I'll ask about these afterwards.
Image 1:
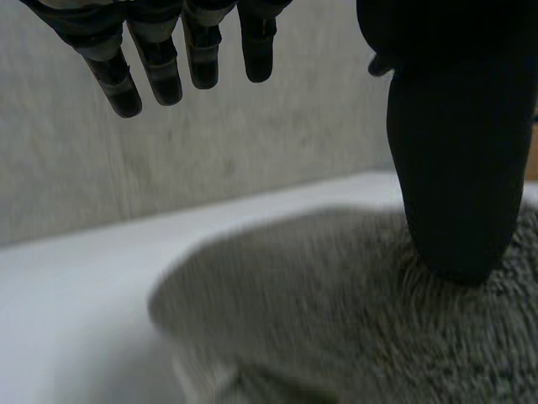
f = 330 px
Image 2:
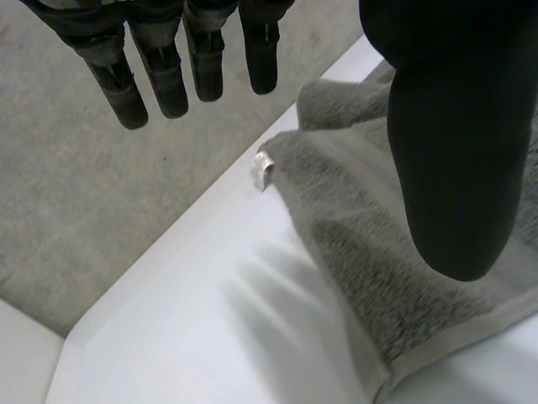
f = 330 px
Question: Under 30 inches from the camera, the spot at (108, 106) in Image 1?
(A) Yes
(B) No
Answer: A

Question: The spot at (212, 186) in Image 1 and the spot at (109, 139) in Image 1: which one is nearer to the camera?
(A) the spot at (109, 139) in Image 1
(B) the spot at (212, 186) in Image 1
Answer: A

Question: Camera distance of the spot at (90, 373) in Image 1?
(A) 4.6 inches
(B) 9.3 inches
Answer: B

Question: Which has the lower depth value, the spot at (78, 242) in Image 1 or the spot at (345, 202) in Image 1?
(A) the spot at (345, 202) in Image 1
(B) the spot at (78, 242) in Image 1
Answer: B

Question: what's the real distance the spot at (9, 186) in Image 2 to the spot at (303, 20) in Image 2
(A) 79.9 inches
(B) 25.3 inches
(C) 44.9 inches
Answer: B

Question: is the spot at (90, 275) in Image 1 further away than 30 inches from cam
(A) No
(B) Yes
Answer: A

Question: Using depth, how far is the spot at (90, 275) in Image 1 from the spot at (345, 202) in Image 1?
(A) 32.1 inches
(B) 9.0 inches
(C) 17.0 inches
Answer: C

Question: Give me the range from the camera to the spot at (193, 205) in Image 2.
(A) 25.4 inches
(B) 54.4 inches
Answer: A

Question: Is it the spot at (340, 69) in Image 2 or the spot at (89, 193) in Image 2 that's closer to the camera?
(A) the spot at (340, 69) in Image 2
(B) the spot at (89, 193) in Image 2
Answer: B

